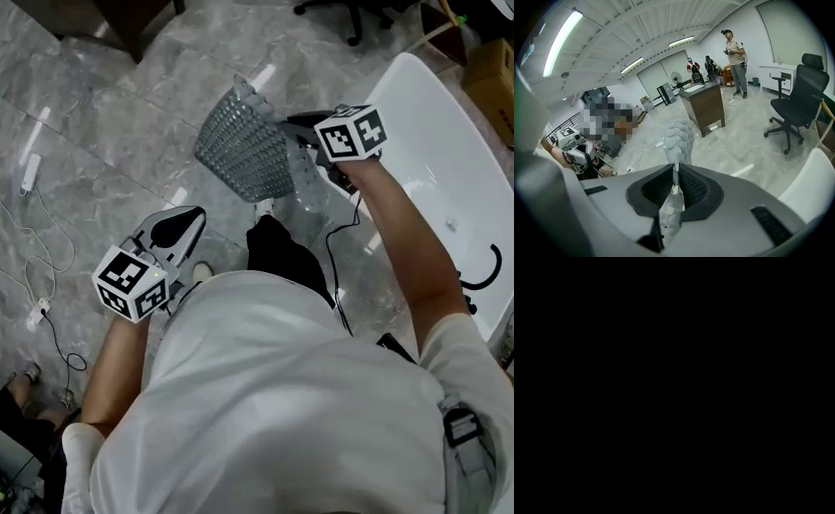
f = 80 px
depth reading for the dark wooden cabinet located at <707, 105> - 98.5 cm
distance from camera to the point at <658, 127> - 236.9 cm
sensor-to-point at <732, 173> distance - 66.9 cm
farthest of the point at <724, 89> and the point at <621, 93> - the point at <621, 93>
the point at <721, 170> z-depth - 75.6 cm
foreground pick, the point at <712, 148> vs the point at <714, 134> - the point at <712, 148>
